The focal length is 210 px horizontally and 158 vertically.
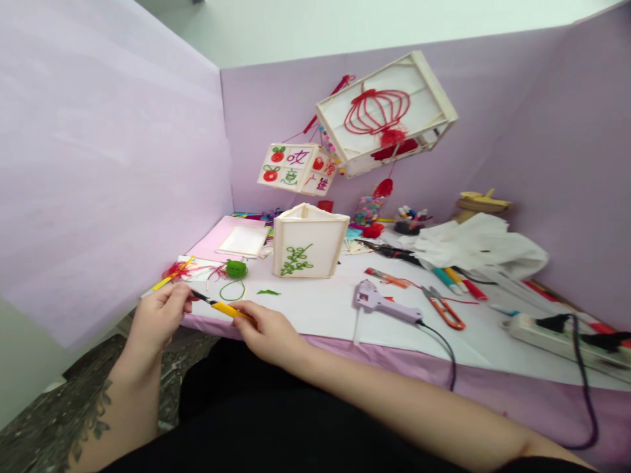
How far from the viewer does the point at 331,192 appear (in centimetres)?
82.3

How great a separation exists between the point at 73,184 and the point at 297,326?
1.420 feet

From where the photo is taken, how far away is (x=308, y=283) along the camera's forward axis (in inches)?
18.78

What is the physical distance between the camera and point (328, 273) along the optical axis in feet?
1.644

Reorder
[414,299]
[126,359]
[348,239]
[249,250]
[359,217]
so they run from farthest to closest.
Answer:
[359,217] > [348,239] > [249,250] > [414,299] > [126,359]

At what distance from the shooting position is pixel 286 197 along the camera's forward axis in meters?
0.818

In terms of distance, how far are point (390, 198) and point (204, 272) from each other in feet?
2.245

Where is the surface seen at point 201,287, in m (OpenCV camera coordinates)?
(-0.245, 0.153, 0.407)

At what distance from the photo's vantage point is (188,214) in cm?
48.2

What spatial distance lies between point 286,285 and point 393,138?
45.4cm

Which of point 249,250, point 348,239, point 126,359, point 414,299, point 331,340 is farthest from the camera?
point 348,239

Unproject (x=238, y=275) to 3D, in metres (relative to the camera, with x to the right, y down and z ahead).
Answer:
(-0.169, 0.119, 0.440)

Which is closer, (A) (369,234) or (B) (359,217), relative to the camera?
(A) (369,234)

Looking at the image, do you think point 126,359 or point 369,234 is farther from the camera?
point 369,234

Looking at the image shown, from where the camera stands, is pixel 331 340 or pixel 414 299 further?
pixel 414 299

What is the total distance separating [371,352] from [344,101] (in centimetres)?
64.3

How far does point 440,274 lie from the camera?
576 millimetres

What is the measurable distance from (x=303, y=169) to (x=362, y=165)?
198 millimetres

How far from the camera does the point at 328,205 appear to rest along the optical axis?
0.803 meters

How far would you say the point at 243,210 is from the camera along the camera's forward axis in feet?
2.829

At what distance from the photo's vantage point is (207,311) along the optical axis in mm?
358

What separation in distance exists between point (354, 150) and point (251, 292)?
468mm

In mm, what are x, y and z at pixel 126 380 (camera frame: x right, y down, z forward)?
(-201, 214, 176)
